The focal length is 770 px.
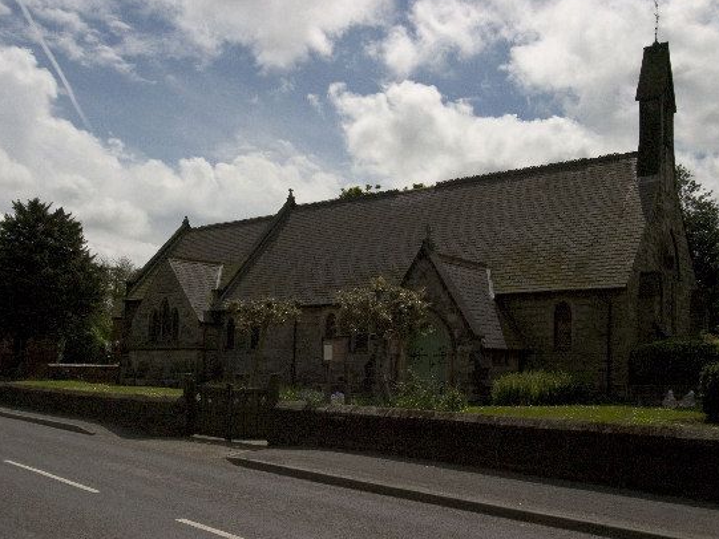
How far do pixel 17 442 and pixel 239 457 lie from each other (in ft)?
20.6

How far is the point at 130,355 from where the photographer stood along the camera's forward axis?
140ft

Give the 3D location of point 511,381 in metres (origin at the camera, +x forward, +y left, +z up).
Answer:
(25.10, -4.96, -3.68)

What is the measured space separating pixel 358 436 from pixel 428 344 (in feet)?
42.8

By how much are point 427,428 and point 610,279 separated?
51.4 ft

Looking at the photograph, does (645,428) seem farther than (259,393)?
No

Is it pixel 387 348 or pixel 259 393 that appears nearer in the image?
pixel 259 393

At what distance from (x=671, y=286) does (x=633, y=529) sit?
86.7ft

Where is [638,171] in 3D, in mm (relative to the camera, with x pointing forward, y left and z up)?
(32114, -11681, 4088)

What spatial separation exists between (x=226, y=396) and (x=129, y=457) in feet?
13.4

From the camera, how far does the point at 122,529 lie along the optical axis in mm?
8383

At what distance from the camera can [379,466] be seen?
13681 millimetres

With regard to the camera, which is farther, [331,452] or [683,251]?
[683,251]

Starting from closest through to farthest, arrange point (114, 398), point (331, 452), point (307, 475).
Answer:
point (307, 475) < point (331, 452) < point (114, 398)

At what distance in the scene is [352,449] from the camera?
16005 millimetres

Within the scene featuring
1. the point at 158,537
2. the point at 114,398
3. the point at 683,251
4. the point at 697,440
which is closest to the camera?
the point at 158,537

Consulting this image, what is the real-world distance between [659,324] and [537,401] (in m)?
8.44

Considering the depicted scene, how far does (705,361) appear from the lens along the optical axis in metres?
24.5

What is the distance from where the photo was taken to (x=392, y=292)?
23.3 metres

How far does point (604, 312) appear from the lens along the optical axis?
28.2 meters

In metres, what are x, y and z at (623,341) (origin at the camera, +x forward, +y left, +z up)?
(27.72, -9.56, -2.62)

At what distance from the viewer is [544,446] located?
12683mm

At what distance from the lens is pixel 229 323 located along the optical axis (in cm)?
3998
